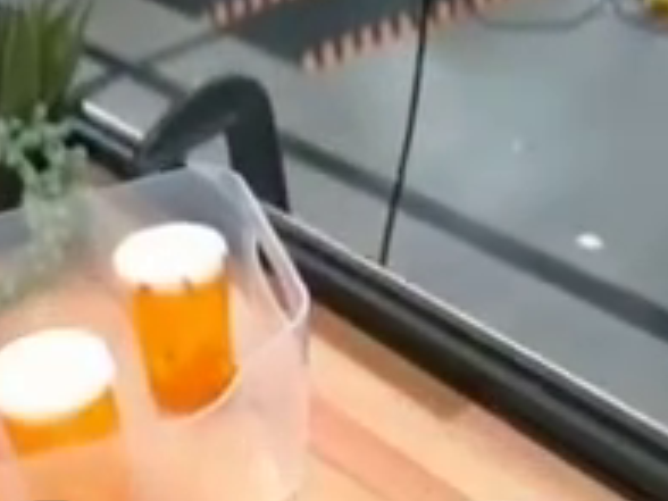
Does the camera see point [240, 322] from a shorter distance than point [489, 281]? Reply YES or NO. YES
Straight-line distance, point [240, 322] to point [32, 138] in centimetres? 19.6 centimetres
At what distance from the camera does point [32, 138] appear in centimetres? 58.3 centimetres
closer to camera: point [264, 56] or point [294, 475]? point [294, 475]
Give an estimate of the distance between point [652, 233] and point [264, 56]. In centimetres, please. 124.0 centimetres
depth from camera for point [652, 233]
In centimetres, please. 209.5 centimetres
